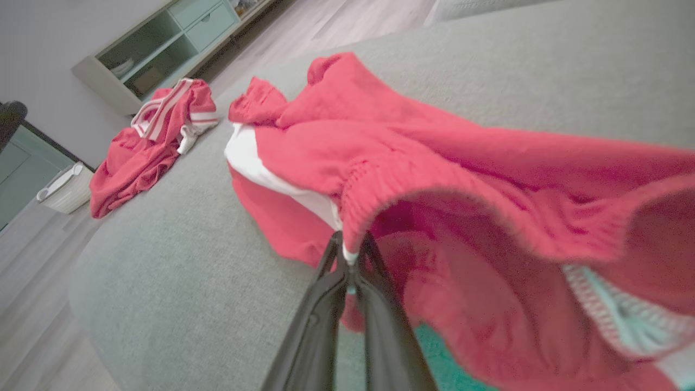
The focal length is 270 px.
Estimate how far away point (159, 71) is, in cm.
183.9
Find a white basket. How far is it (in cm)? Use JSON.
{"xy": [62, 187], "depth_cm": 150.1}
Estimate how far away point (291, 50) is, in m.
1.661
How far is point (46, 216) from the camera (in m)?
1.827
